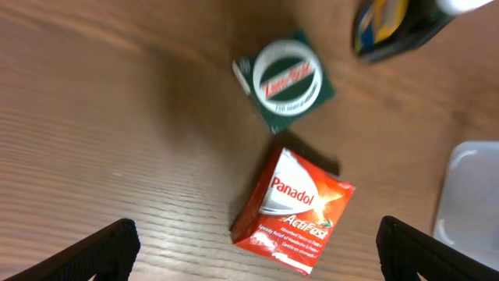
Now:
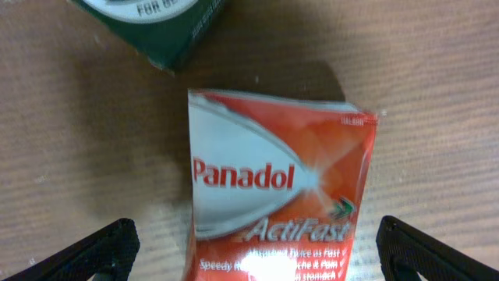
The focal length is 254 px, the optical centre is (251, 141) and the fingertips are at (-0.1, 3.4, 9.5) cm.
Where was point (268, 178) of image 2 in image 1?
[302, 197]
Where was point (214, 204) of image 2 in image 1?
[277, 199]
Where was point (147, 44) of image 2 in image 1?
[272, 122]
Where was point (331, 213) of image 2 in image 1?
[322, 224]
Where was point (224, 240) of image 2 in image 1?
[274, 217]
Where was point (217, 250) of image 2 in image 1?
[269, 222]
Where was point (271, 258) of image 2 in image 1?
[290, 235]
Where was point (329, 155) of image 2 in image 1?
[329, 197]
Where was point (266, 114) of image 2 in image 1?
[310, 169]
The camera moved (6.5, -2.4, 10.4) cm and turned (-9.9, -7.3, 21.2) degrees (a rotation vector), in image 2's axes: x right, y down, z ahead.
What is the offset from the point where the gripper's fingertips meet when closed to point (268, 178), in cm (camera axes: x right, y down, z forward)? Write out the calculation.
Same point in image 1: (302, 197)
Lens distortion: small
Corrected for the turn = (302, 197) rotated by (9.9, 7.3, -21.2) degrees = (344, 126)
Parallax in x = 344 - 268 = 76 px
Pixels from centre = 344 - 251 = 93 px
Depth = (focal length * move right - pixels from centre * move ahead) / parallax = (254 * 6.5 - 93 * 10.4) / 76 = (1651 - 967.2) / 76 = 683.8 / 76 = 9.0 cm
Right of the camera = (x - centre x) * depth / focal length = (268 - 251) * 9.0 / 254 = 0.6 cm
Down from the camera = (y - centre y) * depth / focal length = (178 - 141) * 9.0 / 254 = 1.3 cm
From the fingertips = (right, down, depth) - fingertips = (0.6, 1.3, 9.0) - (-0.1, 3.4, 9.5) = (0.7, -2.1, -0.5) cm
Would closing now pinch that exact spot? no
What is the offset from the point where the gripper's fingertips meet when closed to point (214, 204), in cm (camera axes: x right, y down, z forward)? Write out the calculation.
Same point in image 1: (277, 199)
Lens distortion: small
Corrected for the turn = (277, 199) rotated by (9.9, 7.3, -21.2) degrees = (320, 137)
Parallax in x = 320 - 214 = 106 px
Pixels from centre = 320 - 251 = 69 px
Depth = (focal length * move right - pixels from centre * move ahead) / parallax = (254 * 6.5 - 69 * 10.4) / 106 = (1651 - 717.6) / 106 = 933.4 / 106 = 8.8 cm
Right of the camera = (x - centre x) * depth / focal length = (214 - 251) * 8.8 / 254 = -1.3 cm
Down from the camera = (y - centre y) * depth / focal length = (204 - 141) * 8.8 / 254 = 2.2 cm
From the fingertips = (right, down, depth) - fingertips = (-1.3, 2.2, 8.8) - (-0.1, 3.4, 9.5) = (-1.2, -1.2, -0.7) cm
Would closing now pinch that exact spot? maybe
